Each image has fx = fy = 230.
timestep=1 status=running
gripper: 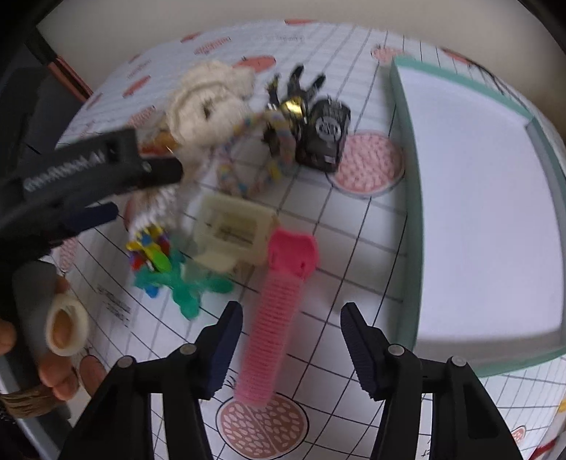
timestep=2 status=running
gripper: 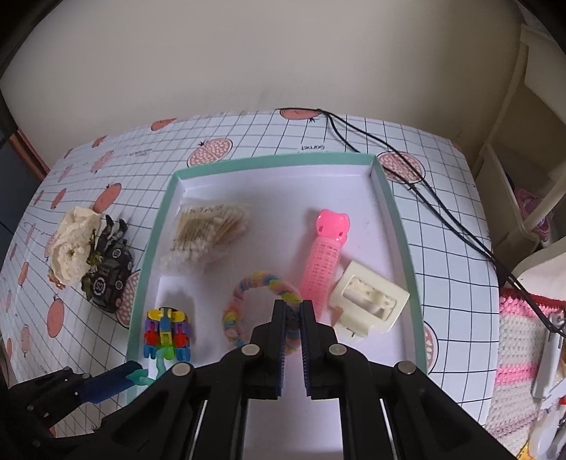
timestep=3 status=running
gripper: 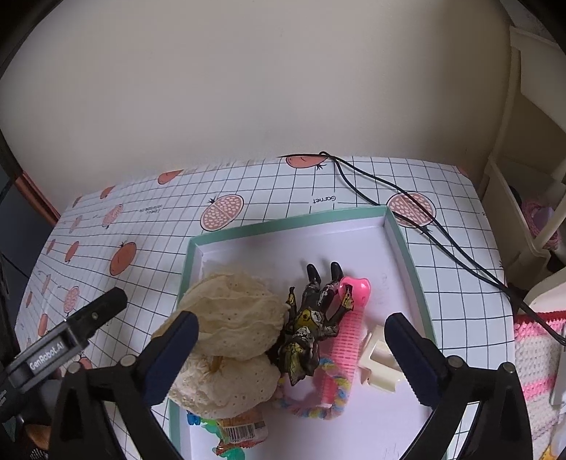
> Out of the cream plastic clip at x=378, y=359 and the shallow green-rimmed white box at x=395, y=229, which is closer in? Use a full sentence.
From the camera's viewpoint, the closer of the cream plastic clip at x=378, y=359 and the shallow green-rimmed white box at x=395, y=229 is the cream plastic clip.
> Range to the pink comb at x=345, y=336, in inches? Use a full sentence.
The pink comb at x=345, y=336 is at a depth of 6.3 inches.
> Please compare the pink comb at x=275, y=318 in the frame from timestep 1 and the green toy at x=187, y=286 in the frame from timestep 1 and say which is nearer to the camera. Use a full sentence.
Of the two, the pink comb at x=275, y=318 in the frame from timestep 1 and the green toy at x=187, y=286 in the frame from timestep 1, the one nearest the camera is the pink comb.
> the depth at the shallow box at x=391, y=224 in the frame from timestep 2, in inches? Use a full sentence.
Looking through the camera, the shallow box at x=391, y=224 in the frame from timestep 2 is about 7.5 inches away.
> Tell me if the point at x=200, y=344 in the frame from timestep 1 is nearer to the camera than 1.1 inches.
Nope
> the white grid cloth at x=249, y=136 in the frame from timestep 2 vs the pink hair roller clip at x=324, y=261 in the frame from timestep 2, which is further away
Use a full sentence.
Between the white grid cloth at x=249, y=136 in the frame from timestep 2 and the pink hair roller clip at x=324, y=261 in the frame from timestep 2, the more distant from the lens is the white grid cloth.
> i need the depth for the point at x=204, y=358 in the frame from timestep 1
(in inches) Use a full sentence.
The point at x=204, y=358 in the frame from timestep 1 has a depth from the camera of 2.5 inches.
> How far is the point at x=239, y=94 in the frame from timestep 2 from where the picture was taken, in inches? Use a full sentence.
Measured from the camera, the point at x=239, y=94 in the frame from timestep 2 is 14.3 inches away.
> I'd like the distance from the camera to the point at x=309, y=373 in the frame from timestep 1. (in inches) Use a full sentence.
The point at x=309, y=373 in the frame from timestep 1 is at a depth of 4.0 inches.
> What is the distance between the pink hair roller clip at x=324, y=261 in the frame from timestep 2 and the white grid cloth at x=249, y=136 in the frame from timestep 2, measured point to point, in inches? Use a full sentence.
The vector from the pink hair roller clip at x=324, y=261 in the frame from timestep 2 to the white grid cloth at x=249, y=136 in the frame from timestep 2 has a length of 8.7 inches.
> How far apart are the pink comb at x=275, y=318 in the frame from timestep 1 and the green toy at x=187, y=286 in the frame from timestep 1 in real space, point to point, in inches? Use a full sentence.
Taking depth into account, the pink comb at x=275, y=318 in the frame from timestep 1 and the green toy at x=187, y=286 in the frame from timestep 1 are 2.4 inches apart.
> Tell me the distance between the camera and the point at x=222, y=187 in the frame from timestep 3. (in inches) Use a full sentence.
The distance between the lens and the point at x=222, y=187 in the frame from timestep 3 is 13.6 inches.
